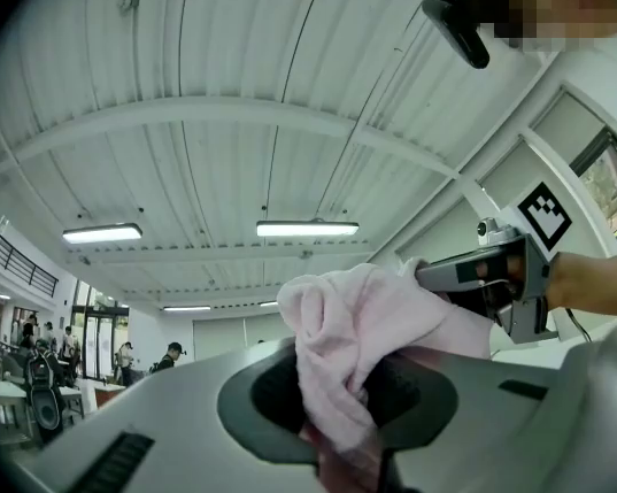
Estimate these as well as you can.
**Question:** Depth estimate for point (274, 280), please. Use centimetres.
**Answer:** 407.0 centimetres

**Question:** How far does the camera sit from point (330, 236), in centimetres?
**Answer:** 280.4 centimetres

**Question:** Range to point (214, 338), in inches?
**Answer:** 168.9 inches

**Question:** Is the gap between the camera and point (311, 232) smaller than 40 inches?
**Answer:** No

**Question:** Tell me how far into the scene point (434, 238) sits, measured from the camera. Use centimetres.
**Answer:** 225.4 centimetres

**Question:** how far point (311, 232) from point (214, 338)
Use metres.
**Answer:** 4.448 metres

